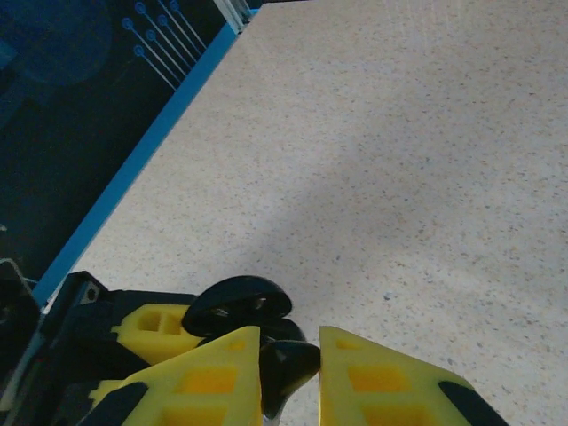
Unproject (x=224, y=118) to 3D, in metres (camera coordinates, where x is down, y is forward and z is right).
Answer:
(-0.158, 0.559, -0.099)

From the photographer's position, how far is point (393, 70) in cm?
44.9

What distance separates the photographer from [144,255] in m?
0.494

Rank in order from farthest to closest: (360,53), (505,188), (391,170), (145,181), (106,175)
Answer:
(106,175), (145,181), (360,53), (391,170), (505,188)

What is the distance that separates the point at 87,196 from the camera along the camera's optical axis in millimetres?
621

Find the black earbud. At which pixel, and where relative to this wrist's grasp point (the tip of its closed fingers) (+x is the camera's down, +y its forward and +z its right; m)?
(287, 359), offset (-0.001, -0.012, -0.001)

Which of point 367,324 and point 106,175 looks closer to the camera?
point 367,324

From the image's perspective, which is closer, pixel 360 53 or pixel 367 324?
pixel 367 324

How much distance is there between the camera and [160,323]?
16.0 cm

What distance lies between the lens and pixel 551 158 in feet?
1.037

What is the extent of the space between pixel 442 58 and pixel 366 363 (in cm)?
45.4

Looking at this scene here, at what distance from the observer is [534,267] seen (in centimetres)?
28.2

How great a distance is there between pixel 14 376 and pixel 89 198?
1.827 ft

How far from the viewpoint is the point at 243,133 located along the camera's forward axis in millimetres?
520

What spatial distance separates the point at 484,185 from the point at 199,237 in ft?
1.106

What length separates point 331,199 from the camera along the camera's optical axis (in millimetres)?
399

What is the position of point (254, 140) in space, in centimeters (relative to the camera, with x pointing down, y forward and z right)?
(-11.0, 50.3, -4.5)

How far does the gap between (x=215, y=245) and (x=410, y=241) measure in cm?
23.7
